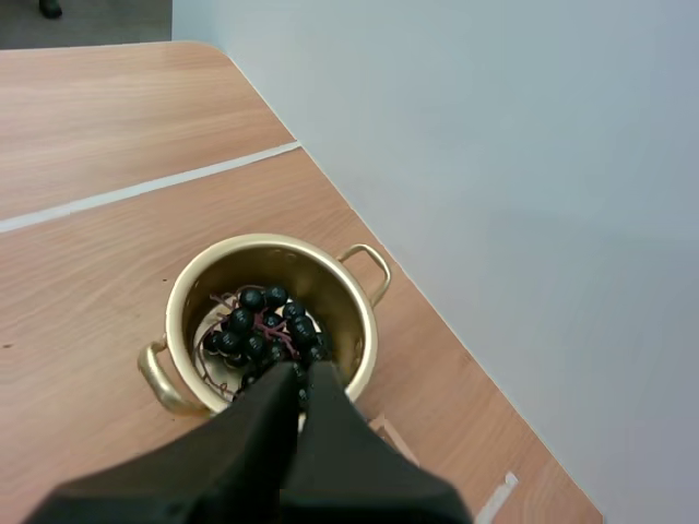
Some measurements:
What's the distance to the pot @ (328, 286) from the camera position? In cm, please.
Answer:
37.6 centimetres
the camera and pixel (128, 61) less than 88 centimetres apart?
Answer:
yep
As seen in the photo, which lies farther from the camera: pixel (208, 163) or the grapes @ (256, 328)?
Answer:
pixel (208, 163)
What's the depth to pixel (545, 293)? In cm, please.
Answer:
37.9 centimetres
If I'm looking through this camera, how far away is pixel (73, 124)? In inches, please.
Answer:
17.1 inches
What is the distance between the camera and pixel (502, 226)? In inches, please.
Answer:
15.1 inches
